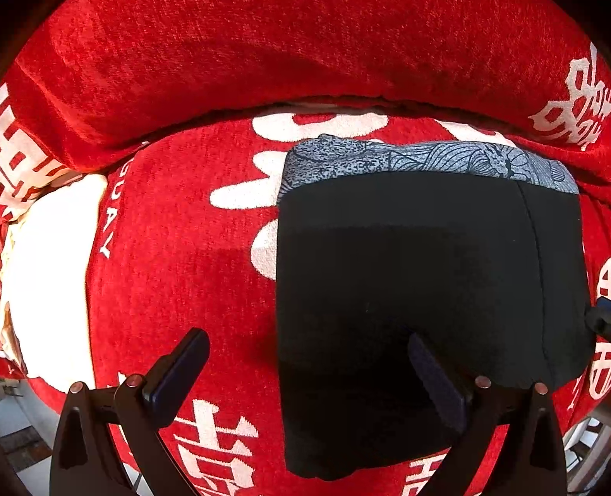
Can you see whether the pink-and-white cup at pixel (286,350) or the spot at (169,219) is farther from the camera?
I can't answer that: there isn't a pink-and-white cup in the photo.

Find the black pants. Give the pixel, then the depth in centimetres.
(421,249), 12.9 centimetres

